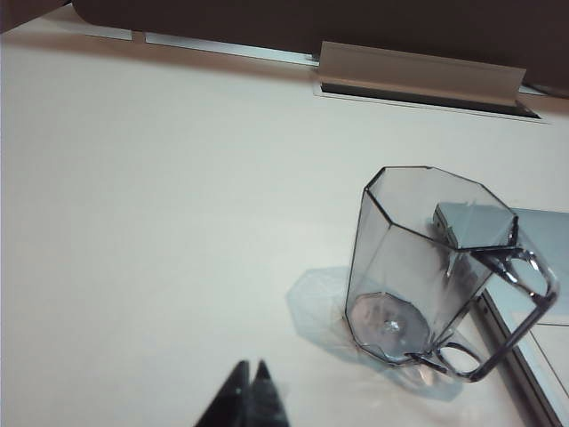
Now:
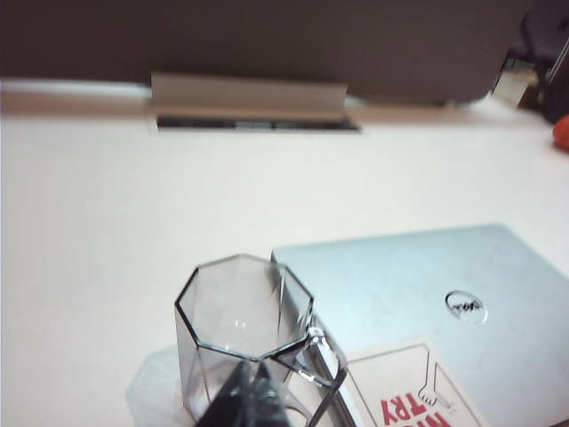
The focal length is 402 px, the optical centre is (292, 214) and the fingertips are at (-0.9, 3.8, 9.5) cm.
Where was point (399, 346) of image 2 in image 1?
out of view
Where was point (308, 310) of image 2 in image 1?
[510, 227]
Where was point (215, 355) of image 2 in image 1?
[409, 237]
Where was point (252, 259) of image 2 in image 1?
[441, 172]
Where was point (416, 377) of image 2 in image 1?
out of view
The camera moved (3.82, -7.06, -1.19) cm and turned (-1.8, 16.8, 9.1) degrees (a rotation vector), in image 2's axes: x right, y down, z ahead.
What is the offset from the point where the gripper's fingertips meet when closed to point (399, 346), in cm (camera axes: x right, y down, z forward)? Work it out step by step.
Same point in image 1: out of view, so can't triangulate
Depth ~ 33.4 cm
Right of the camera = (x - centre x) * depth / focal length = (399 - 292) * 33.4 / 402 = 8.9 cm
Down from the camera = (y - centre y) * depth / focal length = (346 - 214) * 33.4 / 402 = 11.0 cm
From the fingertips = (right, down, depth) - fingertips = (8.9, 11.0, 33.4) - (-0.9, 3.8, 9.5) = (9.8, 7.2, 23.9) cm
Between the fingers? no
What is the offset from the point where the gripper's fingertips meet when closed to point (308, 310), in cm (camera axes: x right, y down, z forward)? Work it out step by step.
Same point in image 1: (510, 227)
Lens distortion: small
Corrected for the turn = (510, 227) rotated by (1.8, -16.8, -9.1) degrees = (374, 191)
Parallax in y = 191 - 310 = -119 px
Pixels from centre = 191 - 214 = -23 px
Depth = (focal length * move down - pixels from centre * move ahead) / parallax = (402 * (-7.06) - (-23) * (-1.19)) / (-119) = (-2838.12 - 27.37) / (-119) = -2865.49 / (-119) = 24.1 cm
Right of the camera = (x - centre x) * depth / focal length = (308 - 292) * 24.1 / 402 = 1.0 cm
Down from the camera = (y - centre y) * depth / focal length = (310 - 214) * 24.1 / 402 = 5.8 cm
From the fingertips = (right, down, depth) - fingertips = (1.0, 5.8, 24.1) - (-0.9, 3.8, 9.5) = (1.9, 2.0, 14.6) cm
Between the fingers? no
